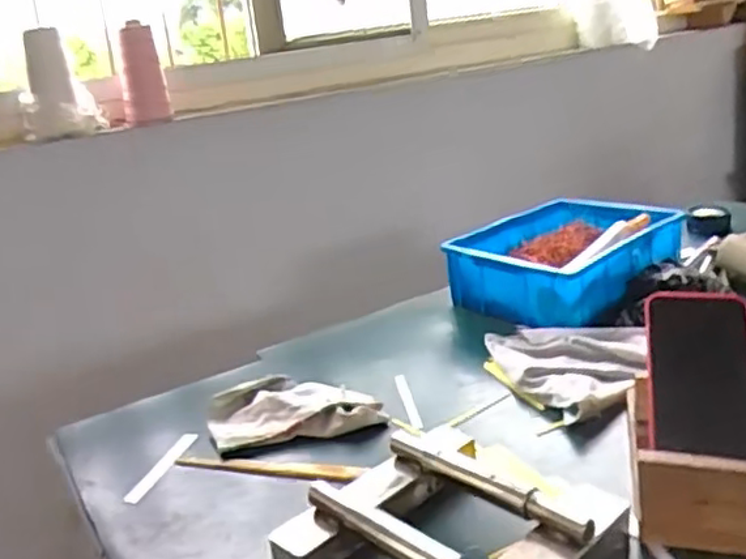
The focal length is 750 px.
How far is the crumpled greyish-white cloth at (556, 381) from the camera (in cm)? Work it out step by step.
Edges: (490, 360), (647, 360)
Real size ≈ 16.3 cm
Size in pixels = 647 - 490 = 157 px
Depth = focal length · real size / size in pixels = 750 · 16.3 / 157 = 77.9 cm
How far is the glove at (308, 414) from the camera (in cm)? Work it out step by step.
Edges: (207, 430), (382, 403)
Real size ≈ 17.9 cm
Size in pixels = √((382 - 207)² + (430 - 403)²) = 177 px
Depth = focal length · real size / size in pixels = 750 · 17.9 / 177 = 75.8 cm
